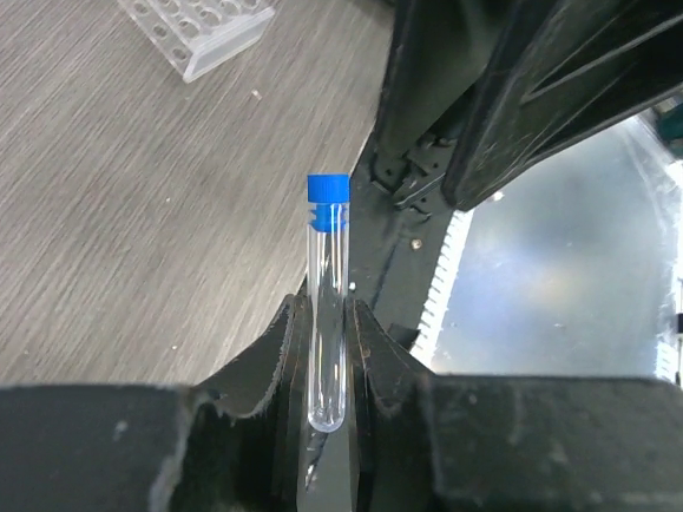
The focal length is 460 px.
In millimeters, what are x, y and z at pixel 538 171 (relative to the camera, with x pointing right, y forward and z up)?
(223, 522, 95)

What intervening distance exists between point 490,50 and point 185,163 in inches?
8.18

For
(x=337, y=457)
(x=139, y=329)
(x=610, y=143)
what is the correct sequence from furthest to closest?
1. (x=610, y=143)
2. (x=337, y=457)
3. (x=139, y=329)

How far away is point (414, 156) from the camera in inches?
16.07

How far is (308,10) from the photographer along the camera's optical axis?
0.392 metres

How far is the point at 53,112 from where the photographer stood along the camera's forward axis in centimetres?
26.9

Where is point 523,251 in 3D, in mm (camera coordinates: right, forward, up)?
(186, 476, 4)

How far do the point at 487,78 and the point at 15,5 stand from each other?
0.294m

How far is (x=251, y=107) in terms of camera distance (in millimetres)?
343

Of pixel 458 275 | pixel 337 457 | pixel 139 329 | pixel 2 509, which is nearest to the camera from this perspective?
pixel 2 509

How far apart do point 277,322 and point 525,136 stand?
91 millimetres

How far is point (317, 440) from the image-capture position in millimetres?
315

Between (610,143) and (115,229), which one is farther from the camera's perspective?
(610,143)

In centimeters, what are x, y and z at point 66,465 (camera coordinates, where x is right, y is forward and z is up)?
(-1.8, 3.1, -1.4)

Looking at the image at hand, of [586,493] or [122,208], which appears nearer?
[586,493]

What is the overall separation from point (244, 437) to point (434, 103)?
6.13 inches

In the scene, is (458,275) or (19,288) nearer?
(19,288)

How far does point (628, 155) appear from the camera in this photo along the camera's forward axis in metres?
0.651

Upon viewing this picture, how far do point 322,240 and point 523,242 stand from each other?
1.279 ft

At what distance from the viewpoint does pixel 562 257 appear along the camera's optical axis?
51.0 cm

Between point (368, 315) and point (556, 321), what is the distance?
420 millimetres

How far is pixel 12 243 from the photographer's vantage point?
0.804 ft

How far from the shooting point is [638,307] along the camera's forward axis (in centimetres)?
57.4
